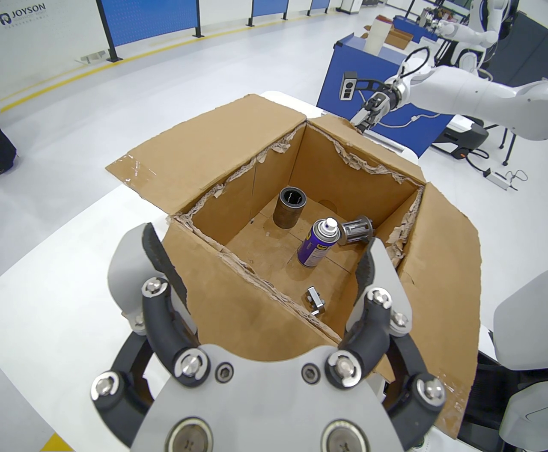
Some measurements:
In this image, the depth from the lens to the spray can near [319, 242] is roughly 311 mm.
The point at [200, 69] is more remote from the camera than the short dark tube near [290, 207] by 1990 mm.
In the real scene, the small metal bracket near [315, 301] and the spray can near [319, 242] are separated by 94 mm, point to point.
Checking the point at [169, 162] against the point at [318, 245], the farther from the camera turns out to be the point at [318, 245].
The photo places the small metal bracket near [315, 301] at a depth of 323 mm.
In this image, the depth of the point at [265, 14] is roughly 3698 mm.
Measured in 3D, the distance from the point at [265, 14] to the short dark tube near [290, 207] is 5329 mm.
